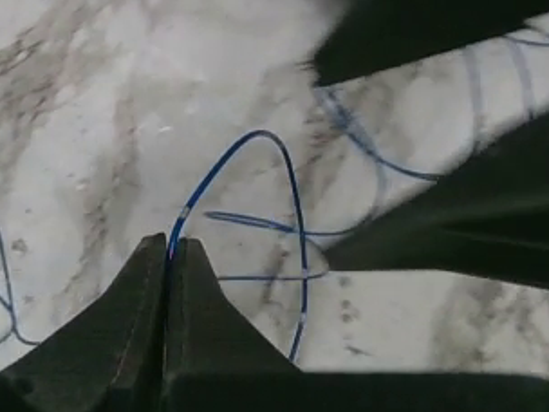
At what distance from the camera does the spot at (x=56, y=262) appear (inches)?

13.3 in

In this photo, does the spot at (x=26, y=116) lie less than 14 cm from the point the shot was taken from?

no

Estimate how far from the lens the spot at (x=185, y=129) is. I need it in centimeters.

36.3 cm

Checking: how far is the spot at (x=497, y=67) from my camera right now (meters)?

0.421 m

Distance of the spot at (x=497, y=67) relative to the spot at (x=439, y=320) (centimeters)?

15.0 cm

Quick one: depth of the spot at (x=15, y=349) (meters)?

0.329 m

